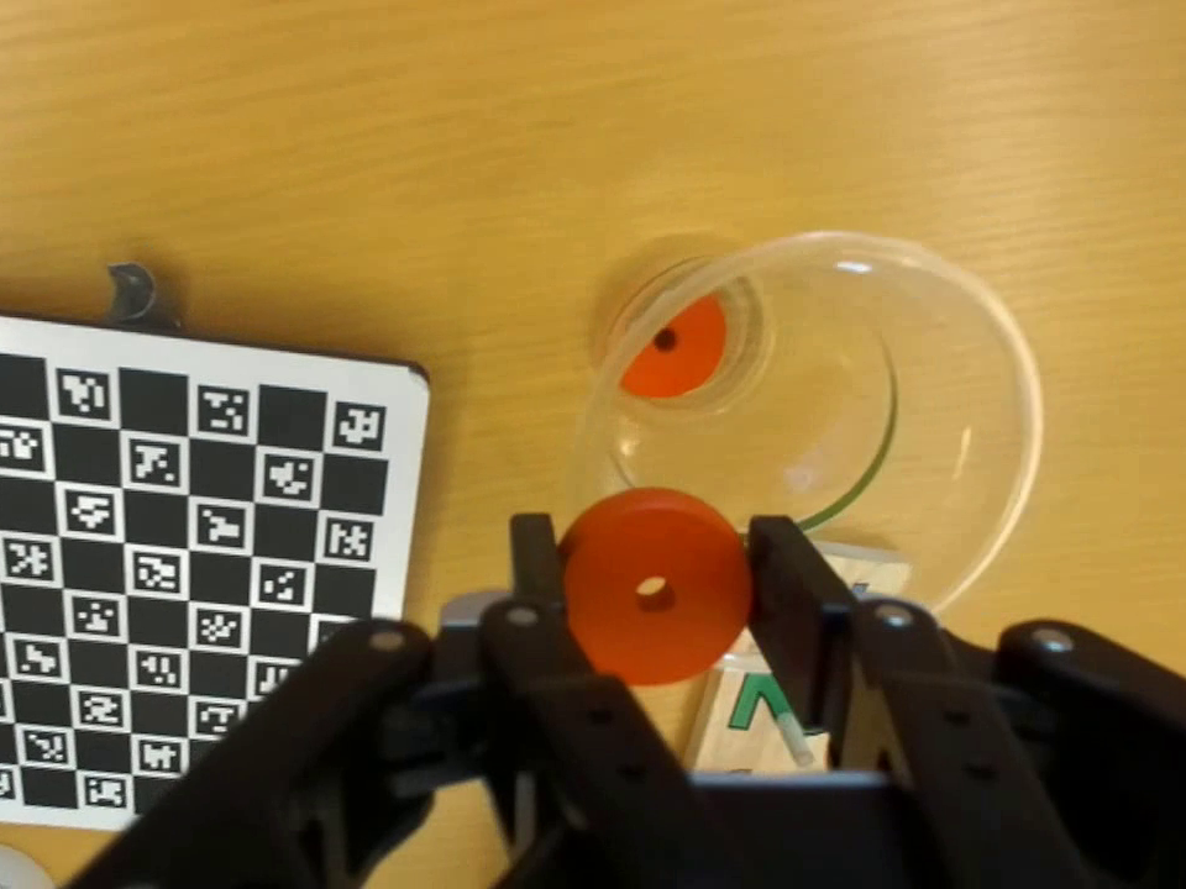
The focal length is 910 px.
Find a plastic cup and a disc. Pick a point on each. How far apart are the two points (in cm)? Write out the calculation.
Plastic cup: pixel (933, 369), depth: about 29.1 cm
Disc: pixel (656, 543), depth: about 16.2 cm
Offset in the image plane: about 12.1 cm
Depth offset = 29.1 - 16.2 = 12.9 cm
Distance = sqrt(offset in the image plane^2 + depth offset^2) = sqrt(12.1^2 + 12.9^2) = 17.7 cm
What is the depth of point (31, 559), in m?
0.29
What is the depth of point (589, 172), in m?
0.27
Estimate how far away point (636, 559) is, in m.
0.16
